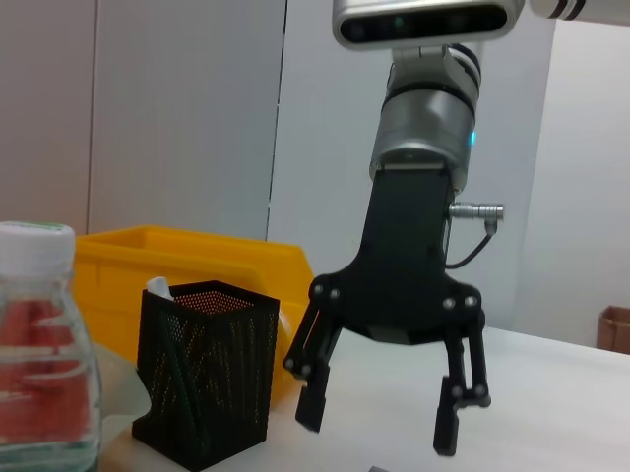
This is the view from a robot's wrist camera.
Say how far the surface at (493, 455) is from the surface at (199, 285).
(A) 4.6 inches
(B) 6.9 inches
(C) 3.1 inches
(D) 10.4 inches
(D)
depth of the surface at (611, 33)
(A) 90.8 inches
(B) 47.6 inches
(A)
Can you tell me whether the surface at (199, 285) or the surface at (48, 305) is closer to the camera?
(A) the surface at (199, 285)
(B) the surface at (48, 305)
(B)
